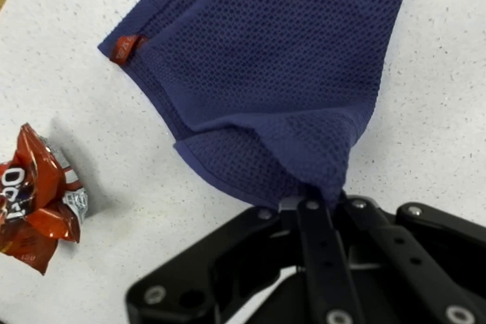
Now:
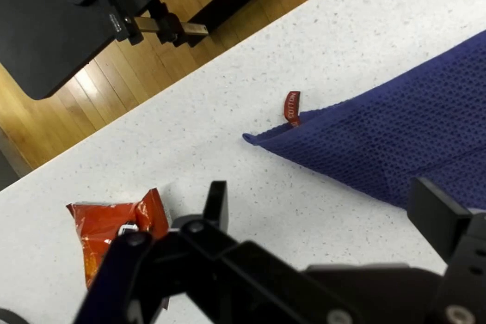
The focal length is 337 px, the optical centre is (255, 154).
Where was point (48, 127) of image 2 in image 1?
hidden
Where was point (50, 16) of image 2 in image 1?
out of view
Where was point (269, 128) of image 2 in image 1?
[121, 21]
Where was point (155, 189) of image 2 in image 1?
[28, 126]
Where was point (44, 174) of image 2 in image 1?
out of view
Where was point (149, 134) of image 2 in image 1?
[7, 71]
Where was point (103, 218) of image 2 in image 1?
out of view
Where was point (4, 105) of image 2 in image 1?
out of view
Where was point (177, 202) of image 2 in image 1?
[68, 138]
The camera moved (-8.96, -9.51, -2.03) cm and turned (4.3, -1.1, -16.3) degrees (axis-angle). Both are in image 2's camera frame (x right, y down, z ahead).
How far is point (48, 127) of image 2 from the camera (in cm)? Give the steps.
In image 1: hidden, so can't triangulate
Depth ≈ 145.3 cm
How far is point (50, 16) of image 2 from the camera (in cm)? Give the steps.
In image 1: out of view, so can't triangulate
Depth ≈ 41.5 cm
